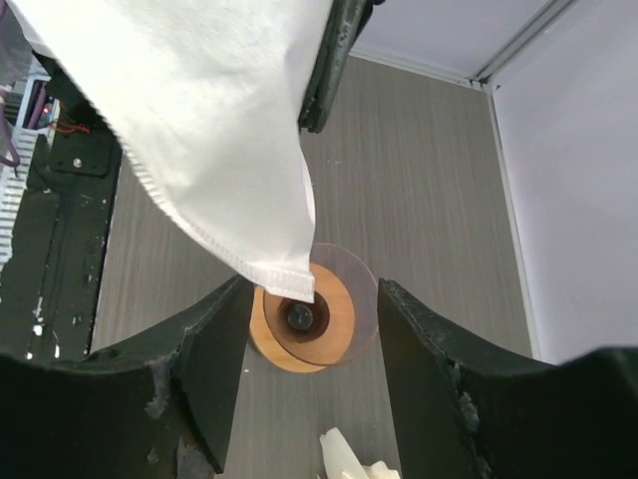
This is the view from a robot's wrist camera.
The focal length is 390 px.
1. How far away from the viewer does the spot at (449, 177) sit? (in cm) Format: JSON
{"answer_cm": 75.4}
2. How far away does the spot at (292, 127) sit from the point where this was shot? (in cm) Format: JSON
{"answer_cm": 10.7}
3. is the spot at (139, 38) closer than 10 centimetres to the camera
Format: JSON
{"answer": true}
4. Estimate the true distance between the spot at (97, 339) and the spot at (76, 133). (in cm) Format: JSON
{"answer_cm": 28.2}
5. Is the spot at (97, 339) nearer to the camera than the spot at (203, 130), or the other way round? Format: JSON
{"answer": "spot at (203, 130)"}
